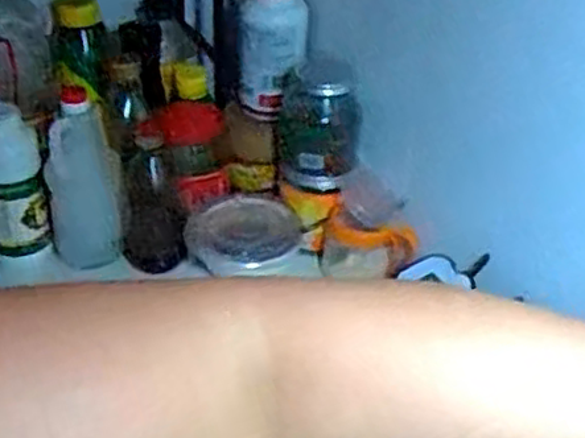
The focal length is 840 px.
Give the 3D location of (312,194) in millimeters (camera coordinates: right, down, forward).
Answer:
(24, -29, 1005)

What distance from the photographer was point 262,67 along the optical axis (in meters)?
1.018

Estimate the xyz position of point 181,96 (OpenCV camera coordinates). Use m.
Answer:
(-0.141, -0.155, 1.068)

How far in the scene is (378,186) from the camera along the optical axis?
0.986 m

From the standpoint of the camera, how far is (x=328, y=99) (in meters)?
0.955

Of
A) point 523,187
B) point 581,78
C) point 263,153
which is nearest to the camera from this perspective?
point 581,78

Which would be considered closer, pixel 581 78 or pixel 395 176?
pixel 581 78

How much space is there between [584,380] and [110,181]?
0.738 meters

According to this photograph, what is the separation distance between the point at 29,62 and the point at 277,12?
0.329m

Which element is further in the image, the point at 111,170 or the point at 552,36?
the point at 111,170

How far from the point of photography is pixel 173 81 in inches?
41.46

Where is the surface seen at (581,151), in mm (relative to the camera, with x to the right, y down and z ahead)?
(312, -73, 908)

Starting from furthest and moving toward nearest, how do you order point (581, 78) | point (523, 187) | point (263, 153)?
point (263, 153)
point (523, 187)
point (581, 78)

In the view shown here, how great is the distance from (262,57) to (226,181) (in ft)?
0.512

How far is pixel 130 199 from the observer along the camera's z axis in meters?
1.004

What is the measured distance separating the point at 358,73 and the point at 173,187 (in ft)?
0.848

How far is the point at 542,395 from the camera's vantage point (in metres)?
0.324

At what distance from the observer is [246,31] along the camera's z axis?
3.321 ft

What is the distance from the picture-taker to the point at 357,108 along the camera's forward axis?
95.6cm

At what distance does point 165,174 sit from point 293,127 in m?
0.163

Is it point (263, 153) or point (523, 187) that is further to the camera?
point (263, 153)

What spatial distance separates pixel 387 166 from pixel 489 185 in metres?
0.120

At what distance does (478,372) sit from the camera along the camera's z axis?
323 mm
